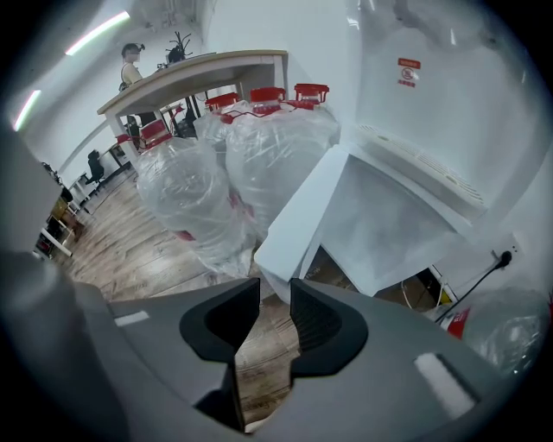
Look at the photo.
<question>Quick one: how much further out is the surface at (x=251, y=248) than the surface at (x=277, y=154)? A rough figure will do.</question>
<answer>27 cm</answer>
<question>Is the surface at (x=225, y=197) farther from the camera than the surface at (x=256, y=248), or is it the other way around?</question>
<answer>the surface at (x=256, y=248)</answer>
<question>Depth order question: does the surface at (x=359, y=114) come after the surface at (x=352, y=273) going away from the camera? Write 1 for yes and 0 for no.</question>
<answer>0</answer>
<question>What's the z-distance of the surface at (x=243, y=115) from the camera? A rough figure will do.</question>
<answer>22 cm</answer>
<question>How far apart are the surface at (x=277, y=154) and the surface at (x=251, y=248) in real space, point to point? A rough figure will do.</question>
<answer>39 cm</answer>
<question>How far does the surface at (x=225, y=197) sit from the surface at (x=243, y=115)? A rough figure will do.</question>
<answer>21 cm</answer>
